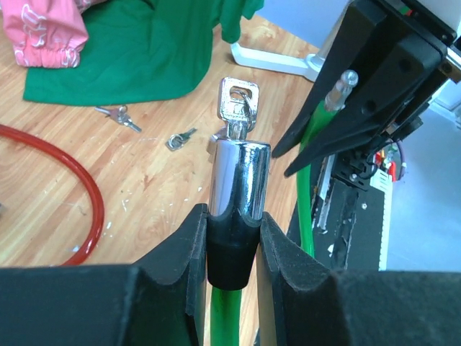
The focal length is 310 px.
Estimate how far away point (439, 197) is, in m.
0.58
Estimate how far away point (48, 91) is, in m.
0.42
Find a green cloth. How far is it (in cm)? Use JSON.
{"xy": [147, 52], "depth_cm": 51.5}
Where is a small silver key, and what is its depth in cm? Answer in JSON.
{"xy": [236, 108], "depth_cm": 11.6}
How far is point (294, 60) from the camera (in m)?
0.62
